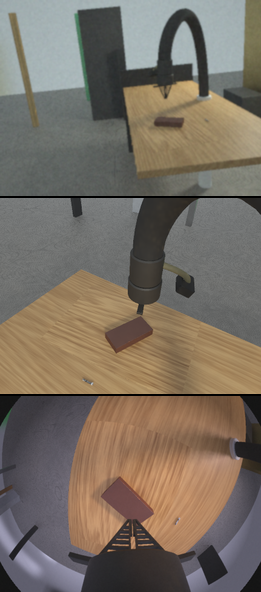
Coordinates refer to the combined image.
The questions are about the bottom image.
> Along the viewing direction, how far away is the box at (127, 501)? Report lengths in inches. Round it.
~9 inches
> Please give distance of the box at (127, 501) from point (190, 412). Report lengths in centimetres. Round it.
~32 centimetres
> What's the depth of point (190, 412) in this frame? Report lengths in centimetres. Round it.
~14 centimetres
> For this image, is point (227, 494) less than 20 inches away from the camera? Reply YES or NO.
YES
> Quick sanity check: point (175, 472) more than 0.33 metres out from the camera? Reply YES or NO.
NO
